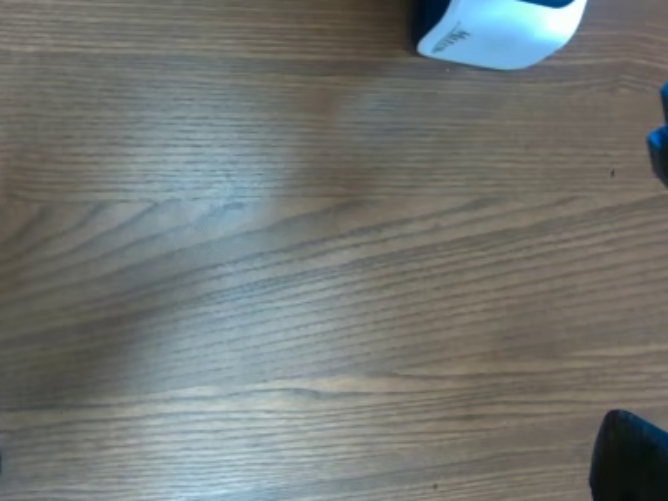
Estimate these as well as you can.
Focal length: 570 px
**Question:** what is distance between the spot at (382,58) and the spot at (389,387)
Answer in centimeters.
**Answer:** Somewhere around 22.7 centimeters.

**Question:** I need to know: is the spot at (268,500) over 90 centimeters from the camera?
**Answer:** nope

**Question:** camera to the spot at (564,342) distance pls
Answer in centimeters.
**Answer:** Approximately 44.4 centimeters.

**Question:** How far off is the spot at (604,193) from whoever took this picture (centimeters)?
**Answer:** Maybe 44.6 centimeters.

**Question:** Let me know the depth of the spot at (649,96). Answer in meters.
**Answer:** It's roughly 0.453 meters from the lens.

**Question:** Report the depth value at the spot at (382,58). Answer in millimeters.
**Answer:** Its depth is about 382 millimeters.

